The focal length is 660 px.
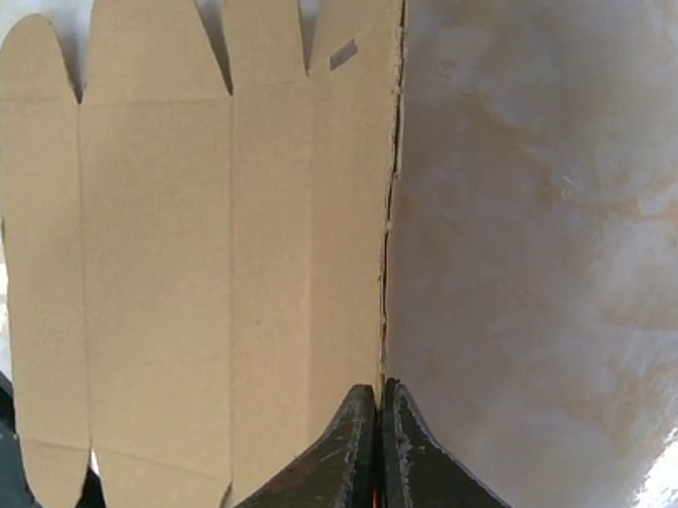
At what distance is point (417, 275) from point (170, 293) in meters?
0.12

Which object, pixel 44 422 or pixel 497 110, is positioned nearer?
pixel 497 110

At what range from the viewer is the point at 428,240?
0.26 m

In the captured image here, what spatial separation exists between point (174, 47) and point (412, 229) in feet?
0.44

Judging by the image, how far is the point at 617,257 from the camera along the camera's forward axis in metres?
0.23

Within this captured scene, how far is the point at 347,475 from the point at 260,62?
0.22 meters

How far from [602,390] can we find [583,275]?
4.4cm

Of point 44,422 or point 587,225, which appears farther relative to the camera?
point 44,422

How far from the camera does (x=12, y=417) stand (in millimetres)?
368

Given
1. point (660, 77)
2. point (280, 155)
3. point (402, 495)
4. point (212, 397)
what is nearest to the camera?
point (402, 495)

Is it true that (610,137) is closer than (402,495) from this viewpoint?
No

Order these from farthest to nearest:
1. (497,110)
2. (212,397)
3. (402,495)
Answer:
1. (212,397)
2. (497,110)
3. (402,495)

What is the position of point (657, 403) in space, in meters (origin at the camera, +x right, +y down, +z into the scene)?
(0.118, 0.055, 0.229)

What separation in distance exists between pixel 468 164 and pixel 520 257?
4.2 centimetres

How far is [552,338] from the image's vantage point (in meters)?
0.24

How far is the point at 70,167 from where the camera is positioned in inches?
13.12

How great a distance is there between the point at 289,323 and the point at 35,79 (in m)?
0.18

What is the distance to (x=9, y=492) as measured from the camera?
1.199 ft

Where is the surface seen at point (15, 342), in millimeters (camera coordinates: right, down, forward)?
(-171, 48, 359)

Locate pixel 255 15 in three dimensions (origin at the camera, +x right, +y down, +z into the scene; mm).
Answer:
(-34, -97, 280)

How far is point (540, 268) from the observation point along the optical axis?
246mm

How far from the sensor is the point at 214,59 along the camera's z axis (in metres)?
0.29

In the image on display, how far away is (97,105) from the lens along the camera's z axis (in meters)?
0.32
